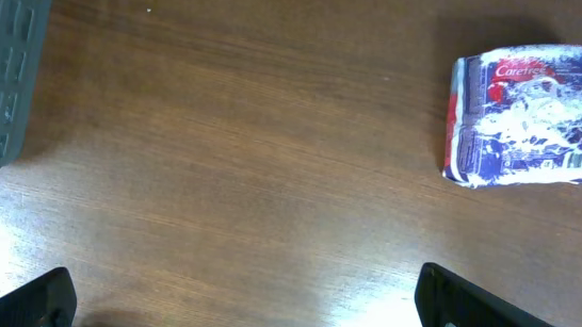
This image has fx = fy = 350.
Q1. The purple packet seen at (518, 102) left of the gripper? True or false?
A1. false

Q2. How far past the fingertips, in the pointing direction, is the purple packet seen at (518, 102), in inches?
A2. about 8.9 in

